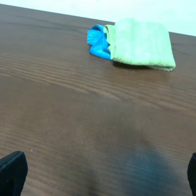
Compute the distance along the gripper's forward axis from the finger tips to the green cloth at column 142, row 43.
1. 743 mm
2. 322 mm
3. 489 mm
2.
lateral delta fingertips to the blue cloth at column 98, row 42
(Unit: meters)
0.018 m left
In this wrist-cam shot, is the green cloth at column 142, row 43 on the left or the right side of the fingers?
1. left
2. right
2.
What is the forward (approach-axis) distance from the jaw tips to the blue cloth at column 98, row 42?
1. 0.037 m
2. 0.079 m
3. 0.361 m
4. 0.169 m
3.
